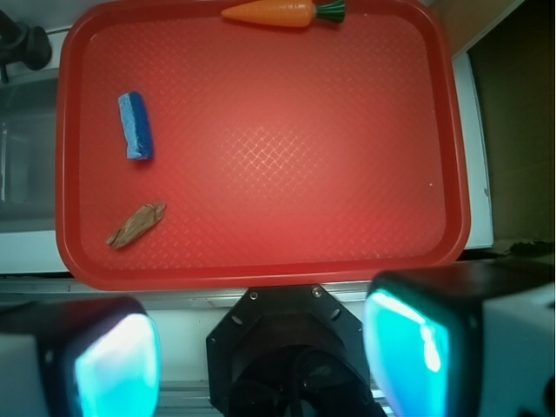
camera-to-point at x=44, y=137 distance ... 29.5 centimeters
distance the point at x=44, y=137 to the point at x=128, y=225 ... 14.4 centimeters
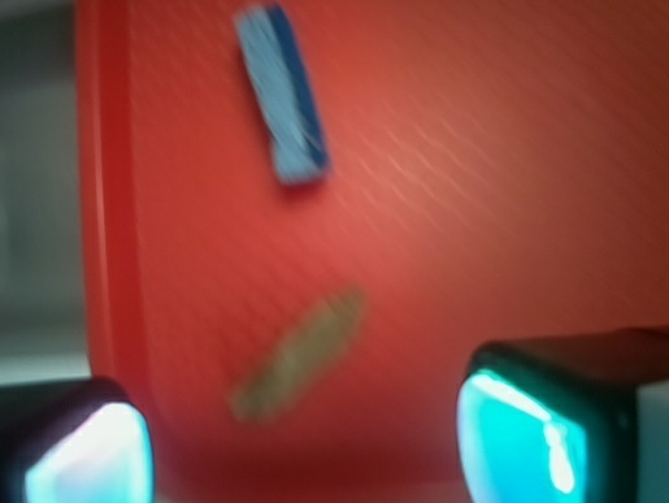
camera-to-point at x=116, y=9 distance ... 18.1 centimeters
distance the point at x=31, y=64 to the point at x=324, y=57 ... 14.1 centimeters
